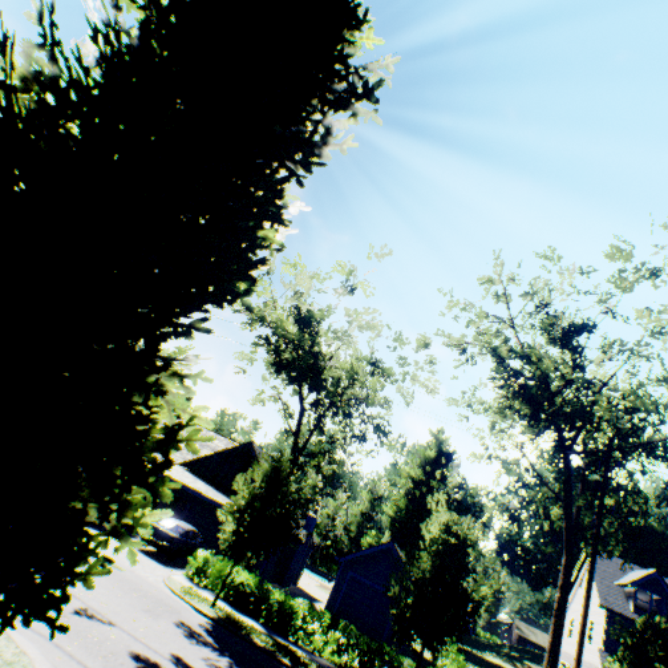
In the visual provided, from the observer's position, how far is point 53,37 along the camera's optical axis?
5.75 m

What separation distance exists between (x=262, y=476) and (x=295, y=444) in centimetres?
429

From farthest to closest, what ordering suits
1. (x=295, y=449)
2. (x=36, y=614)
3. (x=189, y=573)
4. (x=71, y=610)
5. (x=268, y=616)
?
1. (x=295, y=449)
2. (x=189, y=573)
3. (x=268, y=616)
4. (x=71, y=610)
5. (x=36, y=614)

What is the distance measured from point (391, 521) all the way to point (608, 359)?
49712 mm

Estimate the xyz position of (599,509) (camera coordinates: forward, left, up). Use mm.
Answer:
(15982, -10374, -6805)

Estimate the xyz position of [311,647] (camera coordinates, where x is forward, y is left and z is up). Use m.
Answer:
(19.30, 0.85, -13.61)

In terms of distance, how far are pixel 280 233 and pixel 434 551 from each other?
1379 cm

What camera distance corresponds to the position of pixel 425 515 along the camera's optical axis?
5733 centimetres

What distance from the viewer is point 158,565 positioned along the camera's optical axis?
2085cm

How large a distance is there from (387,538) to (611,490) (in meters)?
38.9

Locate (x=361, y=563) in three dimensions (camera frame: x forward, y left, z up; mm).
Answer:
(28484, -1996, -15006)

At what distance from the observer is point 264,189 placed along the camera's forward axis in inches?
267

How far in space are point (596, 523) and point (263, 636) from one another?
44.2 ft

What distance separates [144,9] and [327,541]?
7503 cm

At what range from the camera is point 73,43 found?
7.32m

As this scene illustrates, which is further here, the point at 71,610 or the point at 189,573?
the point at 189,573

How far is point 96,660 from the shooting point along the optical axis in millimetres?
9859

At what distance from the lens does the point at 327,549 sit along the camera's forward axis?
227ft

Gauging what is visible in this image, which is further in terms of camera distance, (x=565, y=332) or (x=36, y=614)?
(x=565, y=332)

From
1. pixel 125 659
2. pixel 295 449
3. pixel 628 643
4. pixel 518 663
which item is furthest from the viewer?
pixel 518 663

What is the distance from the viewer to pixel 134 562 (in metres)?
6.48

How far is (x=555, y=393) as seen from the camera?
2217 cm

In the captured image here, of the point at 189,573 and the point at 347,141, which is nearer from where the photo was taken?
the point at 347,141
